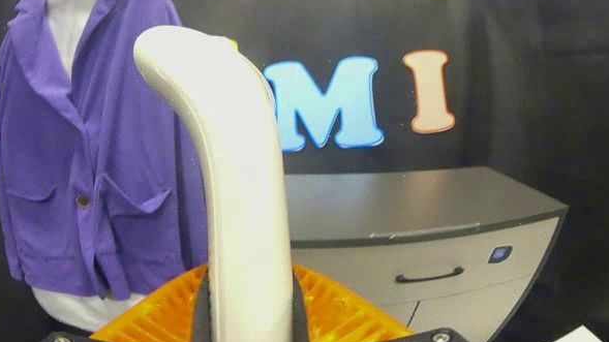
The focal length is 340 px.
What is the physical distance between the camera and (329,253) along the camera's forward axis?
1.459 feet

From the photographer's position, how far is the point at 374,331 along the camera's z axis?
0.10 metres

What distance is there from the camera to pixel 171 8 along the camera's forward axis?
0.41 meters

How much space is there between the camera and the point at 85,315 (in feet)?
1.44

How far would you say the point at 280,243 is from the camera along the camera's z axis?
12.5cm

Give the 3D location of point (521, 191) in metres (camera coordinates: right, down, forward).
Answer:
(0.435, 0.066, 0.577)

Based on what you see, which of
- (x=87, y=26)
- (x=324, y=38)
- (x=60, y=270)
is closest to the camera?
(x=87, y=26)

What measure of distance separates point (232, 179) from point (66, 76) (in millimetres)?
452

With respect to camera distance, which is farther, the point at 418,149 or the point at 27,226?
the point at 418,149

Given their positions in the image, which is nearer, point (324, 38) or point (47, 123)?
point (47, 123)

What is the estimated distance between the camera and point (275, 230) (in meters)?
0.12

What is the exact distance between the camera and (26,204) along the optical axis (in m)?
0.41

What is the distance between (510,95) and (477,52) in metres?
0.21

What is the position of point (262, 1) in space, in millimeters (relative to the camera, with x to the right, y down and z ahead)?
(-119, -606, 933)

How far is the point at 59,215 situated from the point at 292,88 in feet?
2.47

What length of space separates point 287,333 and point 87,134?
0.43m

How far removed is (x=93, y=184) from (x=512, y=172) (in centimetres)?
113.0

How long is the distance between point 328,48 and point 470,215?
2.389 feet

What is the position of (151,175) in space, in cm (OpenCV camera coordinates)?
(-21.2, 1.2, 44.0)

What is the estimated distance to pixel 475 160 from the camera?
1064mm

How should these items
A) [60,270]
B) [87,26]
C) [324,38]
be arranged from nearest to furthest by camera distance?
[87,26], [60,270], [324,38]

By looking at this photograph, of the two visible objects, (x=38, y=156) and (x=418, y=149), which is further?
(x=418, y=149)

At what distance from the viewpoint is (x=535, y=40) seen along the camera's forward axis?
81.3cm
